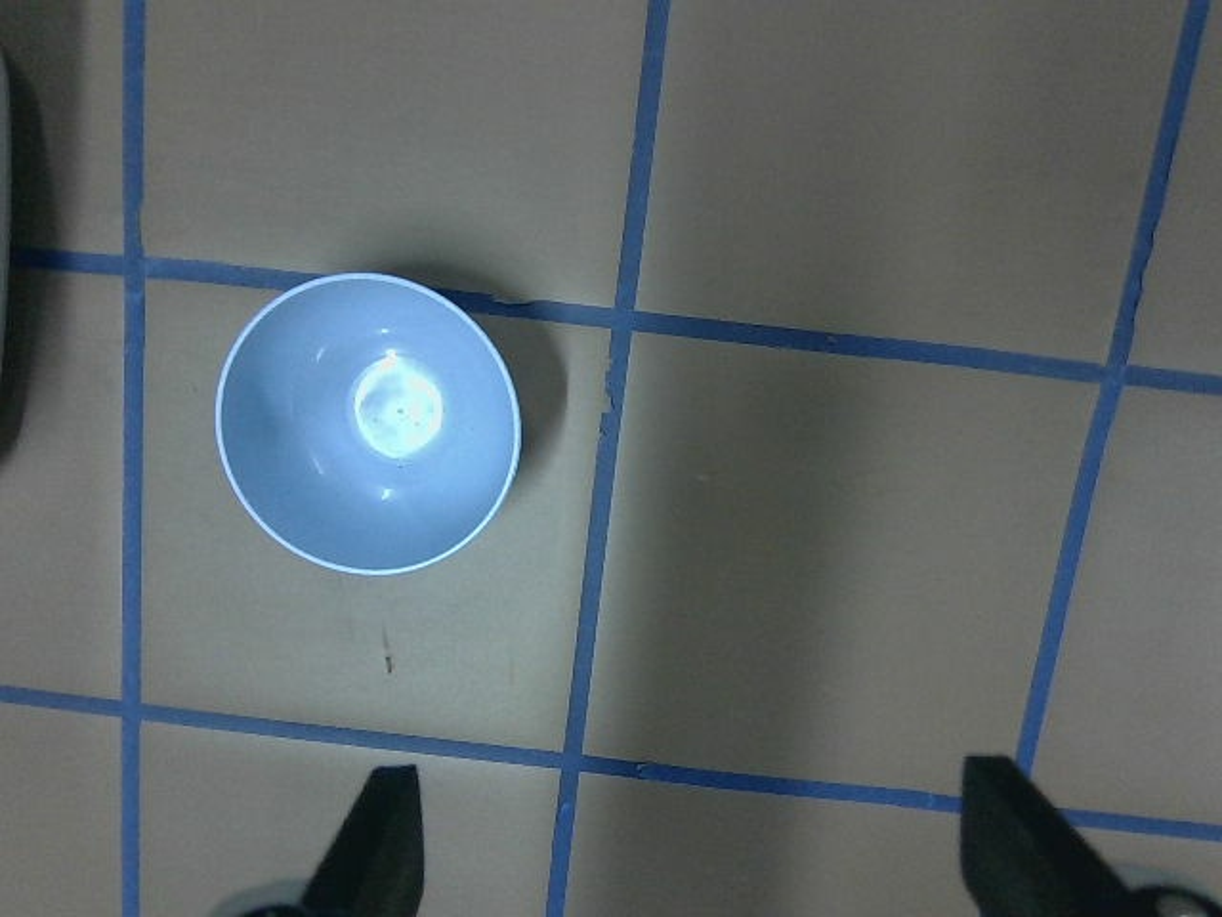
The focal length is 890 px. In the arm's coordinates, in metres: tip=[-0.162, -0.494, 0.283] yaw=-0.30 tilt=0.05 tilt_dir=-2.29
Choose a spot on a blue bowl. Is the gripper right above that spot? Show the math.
Blue bowl: at (371, 421)
Spot straight below the gripper: (655, 485)
Error right in the image ≈ -0.140 m
Error up in the image ≈ 0.036 m
Image right, in the arm's axes = (cos(yaw), sin(yaw)) = (cos(-0.30), sin(-0.30)) = (0.955, -0.296)
Image up, in the arm's axes = (-sin(yaw), cos(yaw)) = (0.296, 0.955)
Move = error right × image right + error up × image up = -0.140 × (0.955, -0.296) + 0.036 × (0.296, 0.955) = (-0.123, 0.076) m
New position = tip + move = (-0.162, -0.494) + (-0.123, 0.076) = (-0.285, -0.418) m
Distance to move = √((-0.123)² + 0.076²) = 0.145 m
Lined up (within 0.02 m)? 0.145 ≥ 0.02, so no
